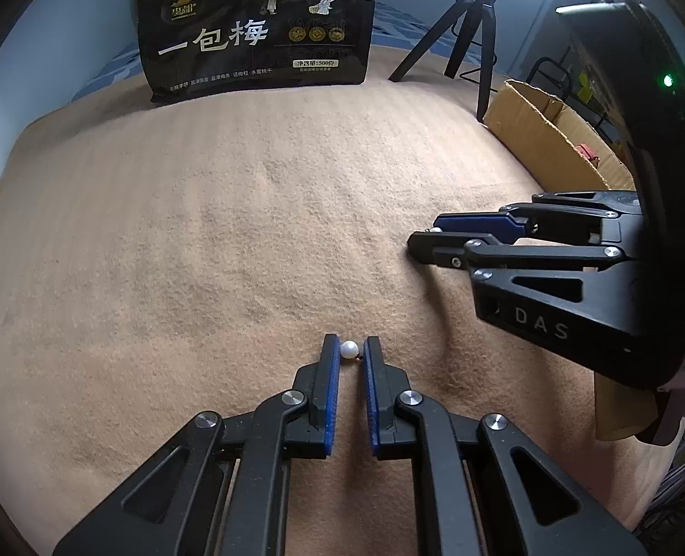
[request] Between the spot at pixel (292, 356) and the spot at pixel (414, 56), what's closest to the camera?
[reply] The spot at pixel (292, 356).
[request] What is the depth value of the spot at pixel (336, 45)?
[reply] 208mm.
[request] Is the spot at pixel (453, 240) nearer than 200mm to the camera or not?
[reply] Yep.
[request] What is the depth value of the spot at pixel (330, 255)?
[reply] 147mm.
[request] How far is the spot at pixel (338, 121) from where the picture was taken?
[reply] 206mm.
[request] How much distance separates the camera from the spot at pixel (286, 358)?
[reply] 120mm.
